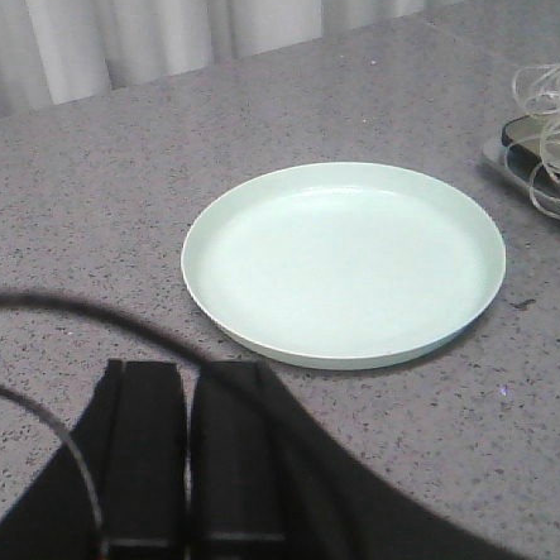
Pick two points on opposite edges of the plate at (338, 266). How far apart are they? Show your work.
Actual size ≈ 17.7 cm
Edges: (181, 265), (505, 265)
Apparent size = 505 − 181 = 324 px
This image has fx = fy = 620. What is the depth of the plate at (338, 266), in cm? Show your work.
Distance from the camera = focal length × actual size / apparent size = 620 × 17.7 / 324 = 33.9 cm
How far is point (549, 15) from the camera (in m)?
0.637
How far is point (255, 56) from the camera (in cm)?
66.6
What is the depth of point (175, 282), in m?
0.392
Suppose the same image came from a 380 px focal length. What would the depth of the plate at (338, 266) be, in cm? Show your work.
Distance from the camera = focal length × actual size / apparent size = 380 × 17.7 / 324 = 20.8 cm
